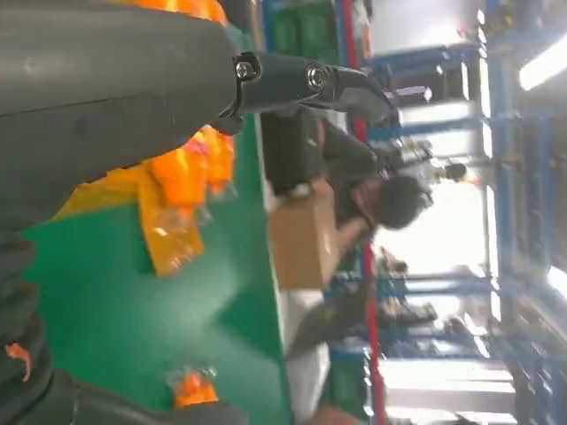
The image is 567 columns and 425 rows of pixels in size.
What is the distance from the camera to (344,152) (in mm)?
1460

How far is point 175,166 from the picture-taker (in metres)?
0.456

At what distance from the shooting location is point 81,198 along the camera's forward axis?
0.388 meters

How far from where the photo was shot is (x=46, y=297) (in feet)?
1.119

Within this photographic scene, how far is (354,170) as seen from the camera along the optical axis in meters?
1.492

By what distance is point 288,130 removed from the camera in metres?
0.921

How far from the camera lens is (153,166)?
46.4 cm
